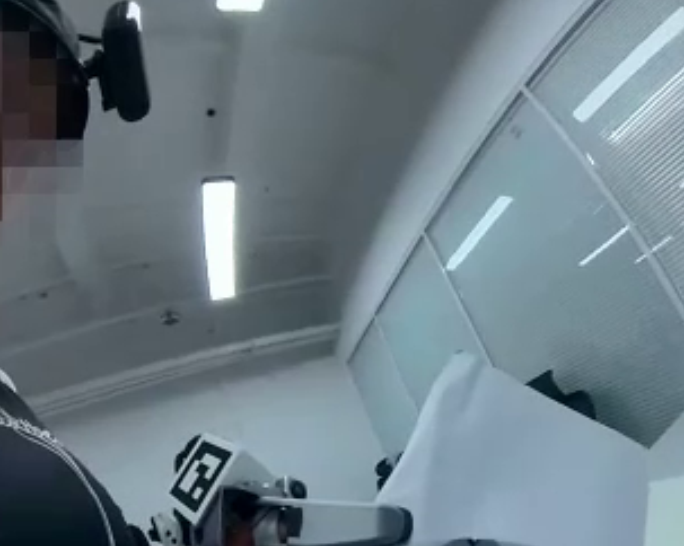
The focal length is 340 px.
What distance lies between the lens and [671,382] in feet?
2.727

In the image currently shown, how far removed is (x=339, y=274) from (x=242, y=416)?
1882 mm

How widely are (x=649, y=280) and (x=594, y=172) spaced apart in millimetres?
516

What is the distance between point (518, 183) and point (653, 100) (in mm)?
748

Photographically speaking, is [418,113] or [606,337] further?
[418,113]

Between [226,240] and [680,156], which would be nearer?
[680,156]

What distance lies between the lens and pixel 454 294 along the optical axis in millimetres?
2102

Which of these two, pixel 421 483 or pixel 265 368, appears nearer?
pixel 421 483

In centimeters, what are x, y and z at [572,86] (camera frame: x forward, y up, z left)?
(126.8, 89.6, -90.0)

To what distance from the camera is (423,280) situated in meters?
2.438

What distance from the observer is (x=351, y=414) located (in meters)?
3.790

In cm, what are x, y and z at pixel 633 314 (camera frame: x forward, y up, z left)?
(101.5, -9.7, -111.7)

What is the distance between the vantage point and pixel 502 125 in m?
1.678

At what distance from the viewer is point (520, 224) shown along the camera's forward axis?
5.213ft

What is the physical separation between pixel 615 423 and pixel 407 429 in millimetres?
2118

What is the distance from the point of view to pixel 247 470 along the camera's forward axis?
245 millimetres

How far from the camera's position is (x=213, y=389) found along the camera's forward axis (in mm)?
3904
